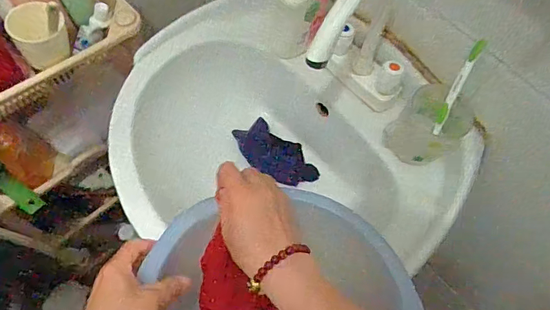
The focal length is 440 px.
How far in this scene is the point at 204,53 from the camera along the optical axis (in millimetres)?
731

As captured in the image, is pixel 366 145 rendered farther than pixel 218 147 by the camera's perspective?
No

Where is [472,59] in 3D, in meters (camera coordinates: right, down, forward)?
(0.250, -0.120, 0.553)

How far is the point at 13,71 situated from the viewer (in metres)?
0.639

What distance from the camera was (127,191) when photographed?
0.604m

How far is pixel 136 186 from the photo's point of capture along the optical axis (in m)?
0.612

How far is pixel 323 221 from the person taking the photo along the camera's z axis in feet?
1.647

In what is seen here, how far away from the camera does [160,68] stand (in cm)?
69.9

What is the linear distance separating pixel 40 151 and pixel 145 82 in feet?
0.886

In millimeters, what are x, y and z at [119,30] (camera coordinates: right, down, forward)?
(-239, -192, 676)

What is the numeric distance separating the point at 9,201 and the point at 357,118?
607 millimetres

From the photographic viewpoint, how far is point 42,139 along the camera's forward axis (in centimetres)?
78.0

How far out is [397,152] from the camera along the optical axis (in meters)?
0.627

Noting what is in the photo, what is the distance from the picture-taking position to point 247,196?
0.424 m

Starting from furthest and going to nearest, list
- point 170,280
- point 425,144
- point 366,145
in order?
point 366,145 → point 425,144 → point 170,280

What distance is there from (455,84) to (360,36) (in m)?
0.164

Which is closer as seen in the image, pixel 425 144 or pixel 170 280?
pixel 170 280

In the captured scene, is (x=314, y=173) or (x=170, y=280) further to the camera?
(x=314, y=173)

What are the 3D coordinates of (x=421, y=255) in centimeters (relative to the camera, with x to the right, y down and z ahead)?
(19.8, 13.6, 59.2)

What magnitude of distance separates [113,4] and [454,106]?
0.538 metres

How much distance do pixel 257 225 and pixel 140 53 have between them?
0.410 metres

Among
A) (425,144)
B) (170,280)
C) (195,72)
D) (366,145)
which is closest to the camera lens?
(170,280)

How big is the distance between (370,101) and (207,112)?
0.286 meters
